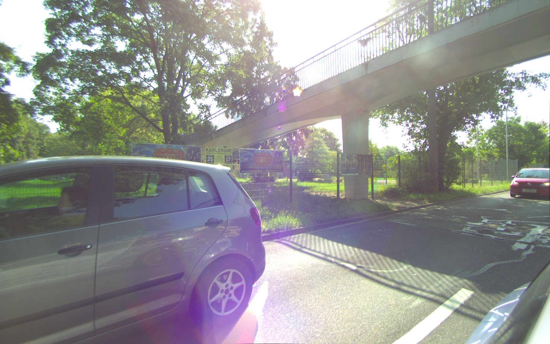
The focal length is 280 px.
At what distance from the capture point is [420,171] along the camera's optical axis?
48.3 ft

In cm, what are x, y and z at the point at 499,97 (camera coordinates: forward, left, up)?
(1367, -1098, 331)

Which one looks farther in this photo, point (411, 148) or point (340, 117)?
point (411, 148)

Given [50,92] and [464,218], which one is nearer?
[464,218]

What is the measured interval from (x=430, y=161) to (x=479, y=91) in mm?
3898

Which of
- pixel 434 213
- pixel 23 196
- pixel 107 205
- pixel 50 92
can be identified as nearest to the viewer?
pixel 23 196

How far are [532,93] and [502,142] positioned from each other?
29890 millimetres

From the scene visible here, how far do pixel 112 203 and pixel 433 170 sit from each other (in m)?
15.6

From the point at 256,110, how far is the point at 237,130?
8.04 ft

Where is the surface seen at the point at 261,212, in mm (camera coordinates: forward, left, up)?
(7893, 276, -1171)

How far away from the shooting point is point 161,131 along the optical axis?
52.9ft

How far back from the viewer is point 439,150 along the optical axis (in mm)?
14732

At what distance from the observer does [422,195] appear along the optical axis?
41.2ft

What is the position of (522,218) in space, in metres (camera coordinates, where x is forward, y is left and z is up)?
(8.19, -7.25, -1.38)

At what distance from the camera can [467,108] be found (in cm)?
1486

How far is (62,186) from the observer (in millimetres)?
2078

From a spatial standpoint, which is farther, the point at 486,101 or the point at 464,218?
the point at 486,101

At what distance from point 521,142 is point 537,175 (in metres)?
30.0

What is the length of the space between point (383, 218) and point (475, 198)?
7.89m

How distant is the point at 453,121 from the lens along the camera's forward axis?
14.5m

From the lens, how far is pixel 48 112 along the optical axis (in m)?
13.1

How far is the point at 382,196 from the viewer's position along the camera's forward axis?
13.1m

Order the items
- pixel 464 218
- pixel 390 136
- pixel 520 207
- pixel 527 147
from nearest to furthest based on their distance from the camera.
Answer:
pixel 464 218
pixel 520 207
pixel 390 136
pixel 527 147
